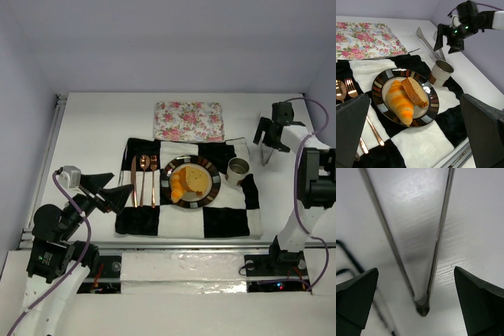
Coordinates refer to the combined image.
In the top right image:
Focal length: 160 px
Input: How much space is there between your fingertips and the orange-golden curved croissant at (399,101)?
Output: 11.2 inches
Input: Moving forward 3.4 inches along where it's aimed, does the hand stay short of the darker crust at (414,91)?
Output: yes
